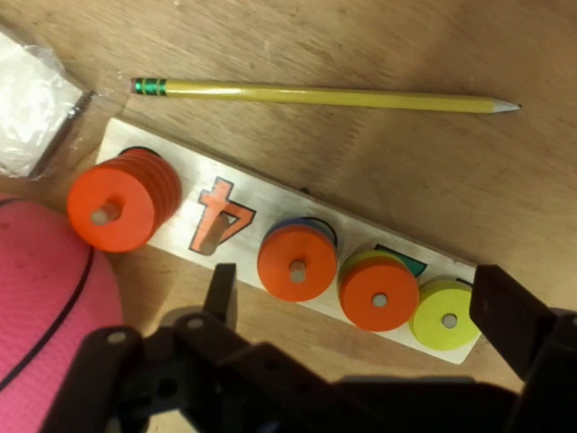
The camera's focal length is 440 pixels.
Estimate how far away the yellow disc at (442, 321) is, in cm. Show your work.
Physical span ≈ 3.8 cm
Edge pixels: (434, 278), (448, 351)
Apparent span = √((448 − 434)² + (351 − 278)²) = 74 px
Depth = focal length × physical span ÷ apparent span = 440 × 3.8 ÷ 74 = 22.6 cm
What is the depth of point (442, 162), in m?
0.217
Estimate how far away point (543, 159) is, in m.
0.214
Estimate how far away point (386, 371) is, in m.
0.254
